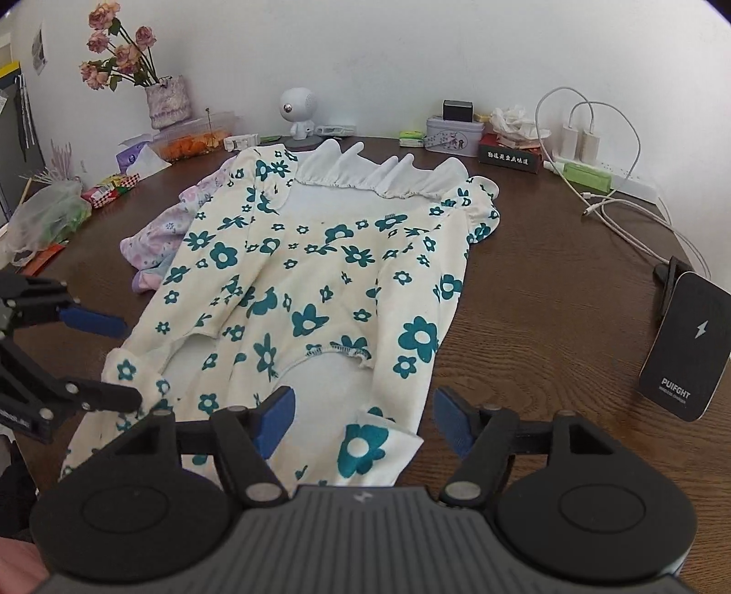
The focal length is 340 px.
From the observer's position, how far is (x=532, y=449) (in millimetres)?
79

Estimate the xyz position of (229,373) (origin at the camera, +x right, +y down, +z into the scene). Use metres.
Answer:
(-0.092, 0.043, 0.217)

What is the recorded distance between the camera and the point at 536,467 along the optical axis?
0.15 meters

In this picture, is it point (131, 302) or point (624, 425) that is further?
point (131, 302)

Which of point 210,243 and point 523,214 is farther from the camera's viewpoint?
point 523,214

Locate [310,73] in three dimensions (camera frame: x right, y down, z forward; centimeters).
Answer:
(-12.5, -54.2, 64.1)

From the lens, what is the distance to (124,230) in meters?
0.46

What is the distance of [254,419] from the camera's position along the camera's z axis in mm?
96

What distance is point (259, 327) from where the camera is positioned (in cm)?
23.1

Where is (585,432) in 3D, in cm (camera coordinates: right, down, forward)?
(5.8, 3.3, 7.3)

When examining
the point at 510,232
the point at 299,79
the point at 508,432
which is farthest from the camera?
the point at 299,79

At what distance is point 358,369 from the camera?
22.7 centimetres

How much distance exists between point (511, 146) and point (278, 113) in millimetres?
574

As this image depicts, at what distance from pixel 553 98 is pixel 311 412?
645mm

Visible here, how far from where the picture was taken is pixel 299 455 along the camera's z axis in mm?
181

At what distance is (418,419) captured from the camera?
18.3 cm

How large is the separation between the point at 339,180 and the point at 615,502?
0.47m

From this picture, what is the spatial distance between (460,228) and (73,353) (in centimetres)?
42.3

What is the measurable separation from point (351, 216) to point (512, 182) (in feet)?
0.90

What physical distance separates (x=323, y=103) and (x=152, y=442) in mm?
798

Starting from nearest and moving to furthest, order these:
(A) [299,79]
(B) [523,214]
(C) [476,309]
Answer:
1. (C) [476,309]
2. (B) [523,214]
3. (A) [299,79]

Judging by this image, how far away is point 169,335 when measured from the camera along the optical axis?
0.26m

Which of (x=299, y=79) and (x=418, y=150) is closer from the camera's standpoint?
(x=418, y=150)
